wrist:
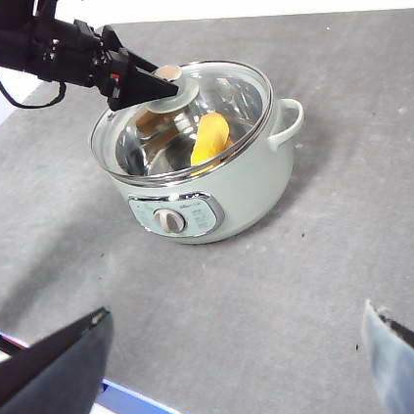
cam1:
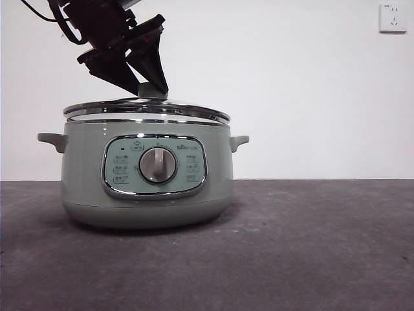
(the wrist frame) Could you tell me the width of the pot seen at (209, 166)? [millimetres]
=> Width-wise, the pot seen at (209, 166) comes in at 226 millimeters.
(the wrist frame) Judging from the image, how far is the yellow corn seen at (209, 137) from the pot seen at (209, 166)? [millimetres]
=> Taking depth into account, the yellow corn seen at (209, 137) and the pot seen at (209, 166) are 132 millimeters apart.
